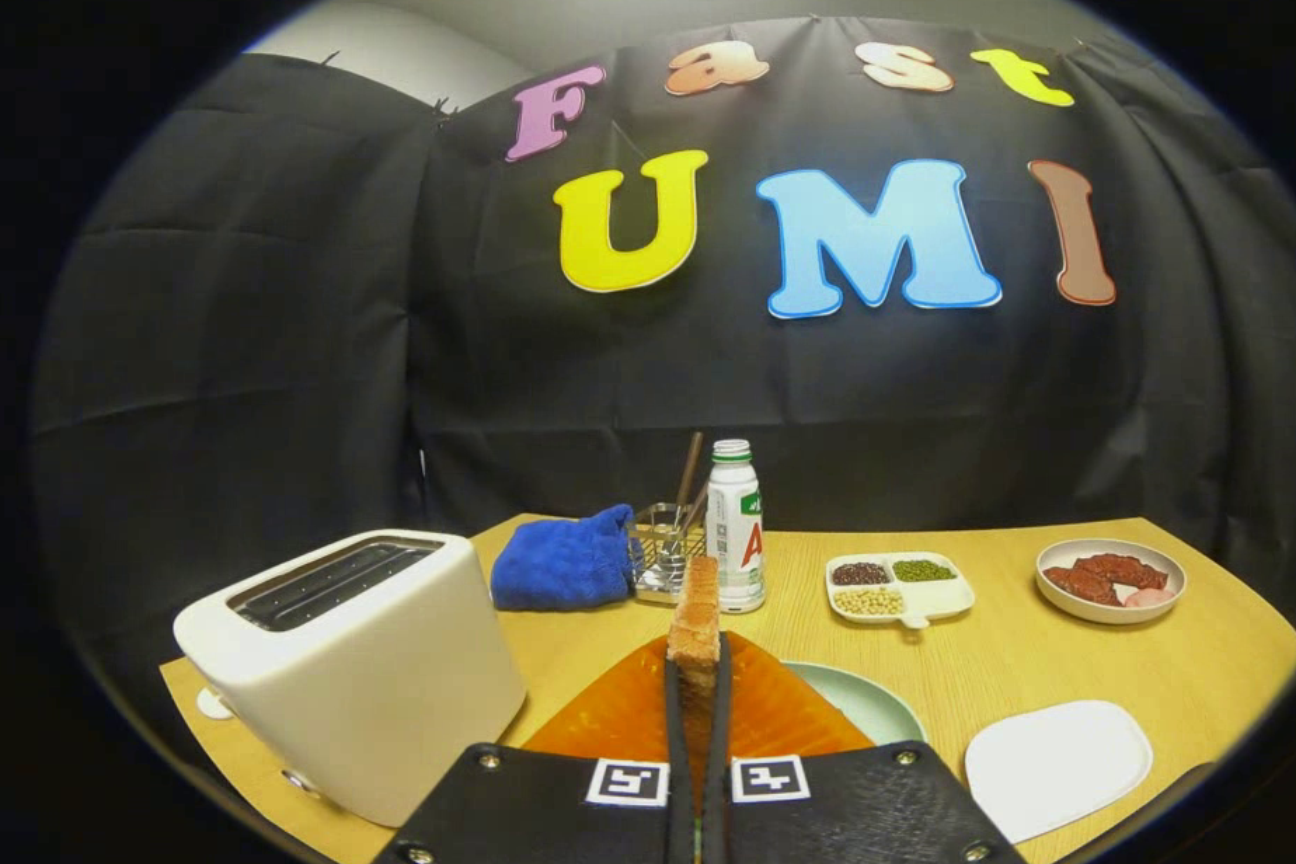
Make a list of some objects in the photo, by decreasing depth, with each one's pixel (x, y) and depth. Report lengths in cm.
- yellow letter U: [589, 261]; 74.8 cm
- blue letter M: [919, 208]; 55.6 cm
- metal wire basket: [662, 536]; 47.5 cm
- blue cloth: [585, 563]; 46.7 cm
- white bottle: [734, 509]; 44.0 cm
- white divided plate: [923, 602]; 42.1 cm
- light green plate: [884, 717]; 24.6 cm

